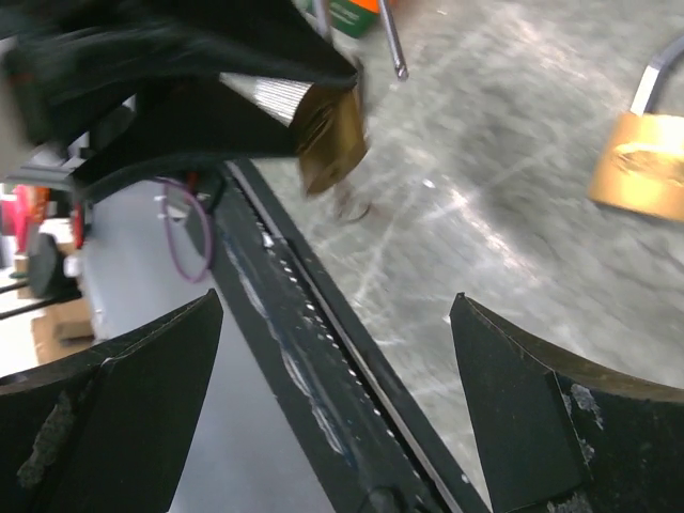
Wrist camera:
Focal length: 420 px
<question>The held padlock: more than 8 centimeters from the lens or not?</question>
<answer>Yes</answer>
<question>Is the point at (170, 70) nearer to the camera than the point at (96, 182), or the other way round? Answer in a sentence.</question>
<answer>The point at (170, 70) is the nearer one.</answer>
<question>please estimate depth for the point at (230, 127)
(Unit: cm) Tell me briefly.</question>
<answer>Close to 22.3 centimeters.</answer>
